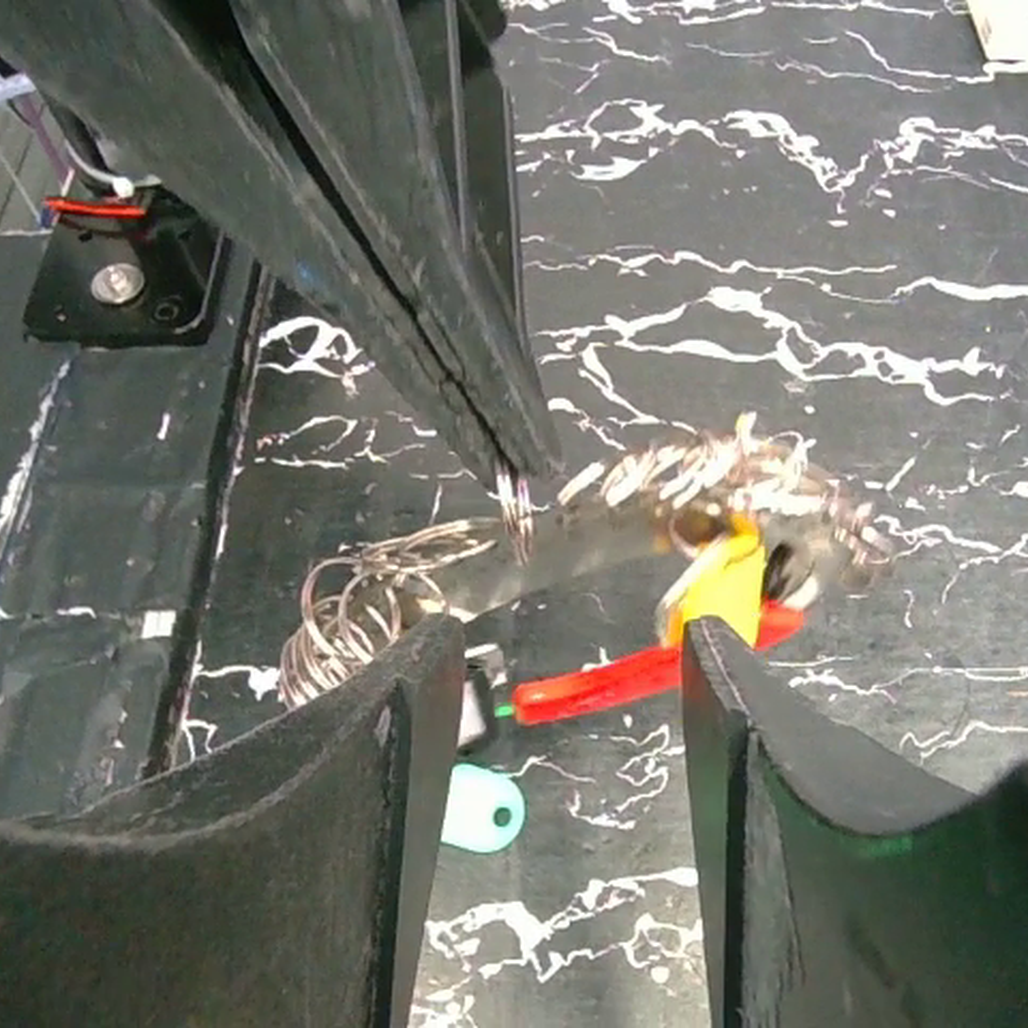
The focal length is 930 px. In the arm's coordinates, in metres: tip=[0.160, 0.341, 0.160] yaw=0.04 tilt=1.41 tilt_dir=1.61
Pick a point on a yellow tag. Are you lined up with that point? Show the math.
Yellow tag: pixel (718, 587)
Spot straight below the gripper: (575, 834)
Offset right in the picture ~ 0.030 m
Offset up in the picture ~ 0.022 m
Picture right, in the arm's axes = (cos(yaw), sin(yaw)) = (cos(0.04), sin(0.04)) = (0.999, 0.040)
Picture up, in the arm's axes = (-sin(yaw), cos(yaw)) = (-0.040, 0.999)
Move = offset right * picture right + offset up * picture up = 0.030 * (0.999, 0.040) + 0.022 * (-0.040, 0.999) = (0.029, 0.023) m
Goal = tip + move = (0.160, 0.341) + (0.029, 0.023) = (0.189, 0.364) m
Distance to move = sqrt(0.029**2 + 0.023**2) = 0.037 m
Lined up (within 0.02 m)? 0.037 >= 0.02, so no
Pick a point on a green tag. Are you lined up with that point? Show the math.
Green tag: pixel (485, 808)
Spot straight below the gripper: (575, 834)
Offset right in the picture ~ -0.026 m
Offset up in the picture ~ 0.006 m
Picture right, in the arm's axes = (cos(yaw), sin(yaw)) = (cos(0.04), sin(0.04)) = (0.999, 0.040)
Picture up, in the arm's axes = (-sin(yaw), cos(yaw)) = (-0.040, 0.999)
Move = offset right * picture right + offset up * picture up = -0.026 * (0.999, 0.040) + 0.006 * (-0.040, 0.999) = (-0.026, 0.005) m
Goal = tip + move = (0.160, 0.341) + (-0.026, 0.005) = (0.134, 0.346) m
Distance to move = sqrt((-0.026)**2 + 0.005**2) = 0.026 m
Lined up (within 0.02 m)? 0.026 >= 0.02, so no
